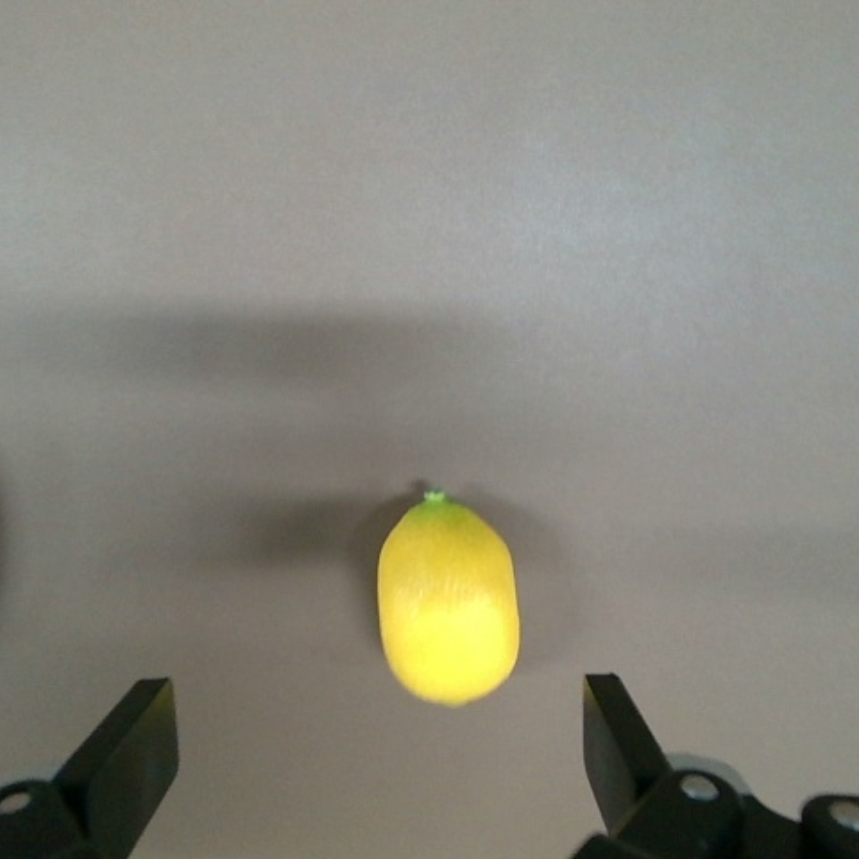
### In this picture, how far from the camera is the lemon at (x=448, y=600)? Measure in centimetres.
26.3

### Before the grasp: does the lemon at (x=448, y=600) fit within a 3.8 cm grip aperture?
No

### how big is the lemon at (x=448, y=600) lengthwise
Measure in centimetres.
8.9

